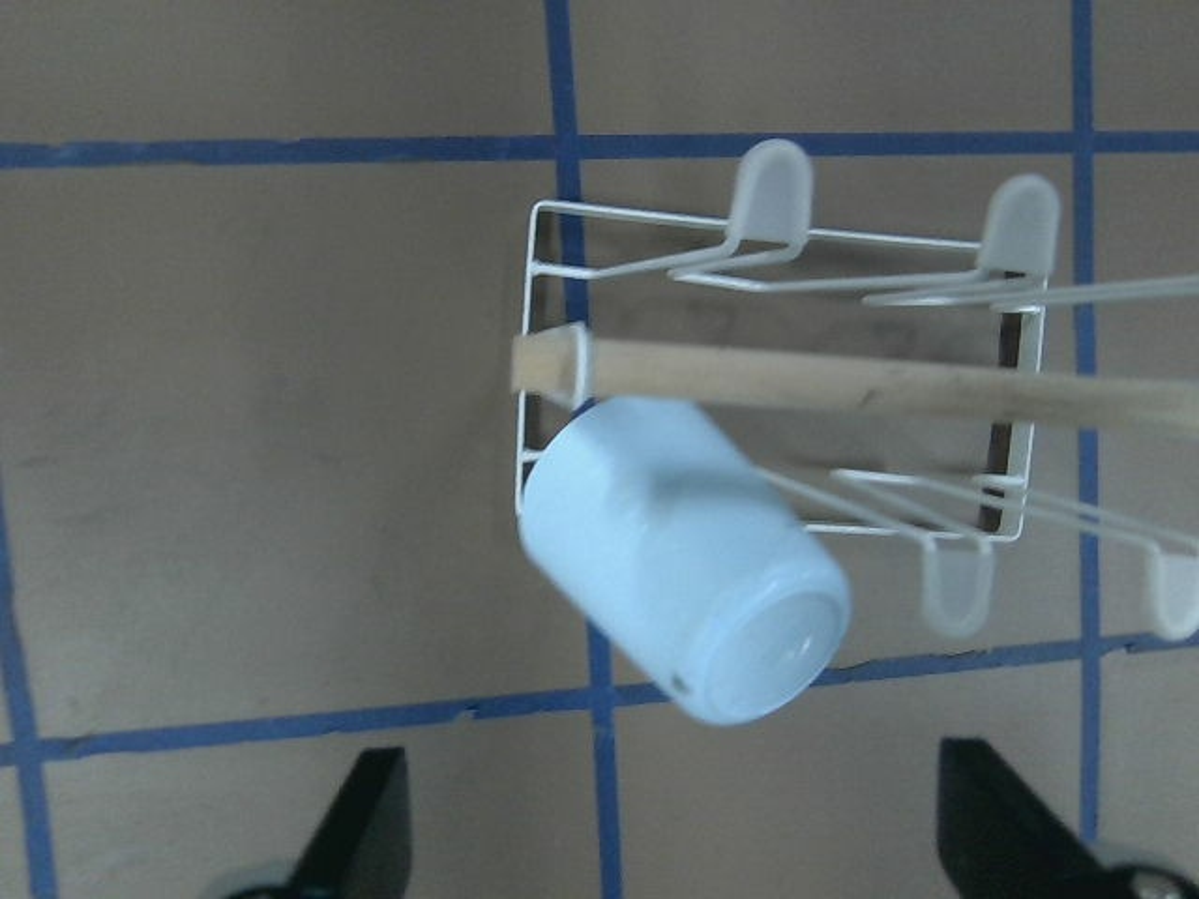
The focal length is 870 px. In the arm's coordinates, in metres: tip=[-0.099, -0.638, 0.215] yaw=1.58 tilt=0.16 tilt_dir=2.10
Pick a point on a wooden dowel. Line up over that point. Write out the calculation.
Wooden dowel: pixel (718, 375)
Spot straight below the gripper: (599, 637)
Gap right in the picture ≈ 0.023 m
Gap up in the picture ≈ 0.074 m
Picture right, in the arm's axes = (cos(yaw), sin(yaw)) = (cos(1.58), sin(1.58)) = (-0.009, 1.000)
Picture up, in the arm's axes = (-sin(yaw), cos(yaw)) = (-1.000, -0.009)
Move = gap right · picture right + gap up · picture up = 0.023 · (-0.009, 1.000) + 0.074 · (-1.000, -0.009) = (-0.074, 0.022) m
New position = tip + move = (-0.099, -0.638) + (-0.074, 0.022) = (-0.173, -0.616) m
Distance to move = √((-0.074)² + 0.022²) = 0.077 m
Lined up to begin with (within 0.02 m)? 0.077 ≥ 0.02, so no
